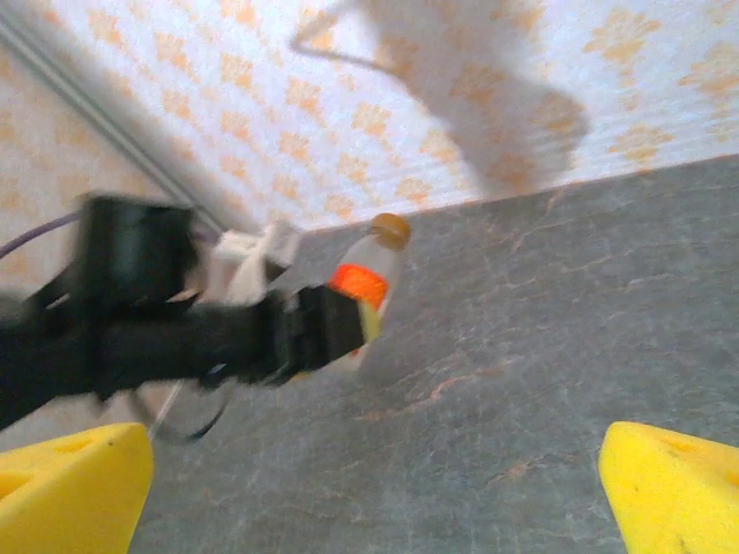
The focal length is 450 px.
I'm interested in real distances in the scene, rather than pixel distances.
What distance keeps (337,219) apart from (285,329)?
46.6 centimetres

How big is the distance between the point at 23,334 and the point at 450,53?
0.446m

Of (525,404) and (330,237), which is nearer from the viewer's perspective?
(525,404)

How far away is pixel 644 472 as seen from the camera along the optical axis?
8.0cm

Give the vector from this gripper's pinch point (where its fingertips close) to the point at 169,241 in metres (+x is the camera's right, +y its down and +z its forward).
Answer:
(-0.129, -0.055, 0.188)

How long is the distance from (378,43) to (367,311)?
30.7 cm

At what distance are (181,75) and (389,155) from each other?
1.015 feet

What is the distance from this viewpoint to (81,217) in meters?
0.263

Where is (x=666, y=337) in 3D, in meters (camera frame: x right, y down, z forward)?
(0.250, 0.055, 0.382)

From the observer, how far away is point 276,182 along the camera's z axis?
740 millimetres

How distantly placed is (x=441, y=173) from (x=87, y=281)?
457 mm

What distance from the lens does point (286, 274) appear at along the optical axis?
2.492ft

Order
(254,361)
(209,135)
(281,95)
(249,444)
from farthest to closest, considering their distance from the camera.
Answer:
(209,135)
(281,95)
(249,444)
(254,361)

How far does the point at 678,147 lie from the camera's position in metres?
0.474

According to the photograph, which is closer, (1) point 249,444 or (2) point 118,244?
(2) point 118,244

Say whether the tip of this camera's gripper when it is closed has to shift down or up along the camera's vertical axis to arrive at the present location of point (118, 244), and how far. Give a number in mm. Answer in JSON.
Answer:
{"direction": "up", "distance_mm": 53}

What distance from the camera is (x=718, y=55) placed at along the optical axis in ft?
1.309

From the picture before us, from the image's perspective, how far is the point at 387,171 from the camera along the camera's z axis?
641mm

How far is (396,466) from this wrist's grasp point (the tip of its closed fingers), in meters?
0.377

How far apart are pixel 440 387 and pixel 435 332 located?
69 millimetres

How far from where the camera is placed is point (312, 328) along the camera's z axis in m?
0.340

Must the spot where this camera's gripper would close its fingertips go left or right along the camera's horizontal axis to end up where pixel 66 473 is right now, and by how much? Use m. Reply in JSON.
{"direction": "left", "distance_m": 0.048}

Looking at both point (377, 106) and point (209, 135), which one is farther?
point (209, 135)

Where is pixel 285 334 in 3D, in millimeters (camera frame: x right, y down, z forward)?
(-62, 43, 318)

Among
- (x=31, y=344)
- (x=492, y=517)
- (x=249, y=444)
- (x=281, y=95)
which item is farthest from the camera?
(x=281, y=95)

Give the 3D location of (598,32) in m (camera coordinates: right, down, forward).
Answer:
(0.208, -0.223, 0.414)

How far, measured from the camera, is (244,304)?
34.8 centimetres
